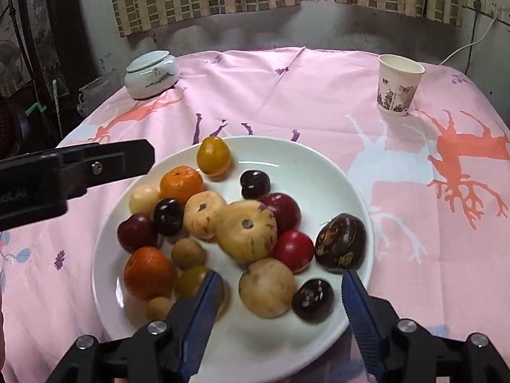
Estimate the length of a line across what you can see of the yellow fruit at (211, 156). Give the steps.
Real span ~ 4.2 cm
Endpoints: (200, 143), (226, 172)
Apparent span = sqrt((226 - 200)**2 + (172 - 143)**2) = 39 px
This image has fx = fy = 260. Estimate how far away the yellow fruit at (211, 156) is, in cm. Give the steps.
Depth = focal length * real span / apparent span = 260 * 4.2 / 39 = 28.0 cm
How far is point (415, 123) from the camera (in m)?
0.333
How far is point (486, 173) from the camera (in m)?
0.253
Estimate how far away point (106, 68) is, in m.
1.176
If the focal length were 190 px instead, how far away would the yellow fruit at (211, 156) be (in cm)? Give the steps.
Depth = focal length * real span / apparent span = 190 * 4.2 / 39 = 20.5 cm
